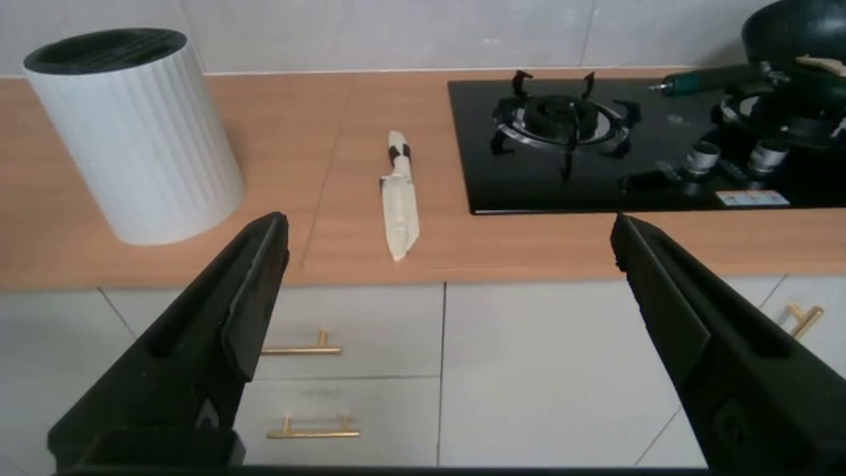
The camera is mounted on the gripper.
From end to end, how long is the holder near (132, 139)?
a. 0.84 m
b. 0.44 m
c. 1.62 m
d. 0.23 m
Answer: d.
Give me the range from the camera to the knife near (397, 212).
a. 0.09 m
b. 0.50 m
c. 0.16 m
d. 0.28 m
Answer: b.
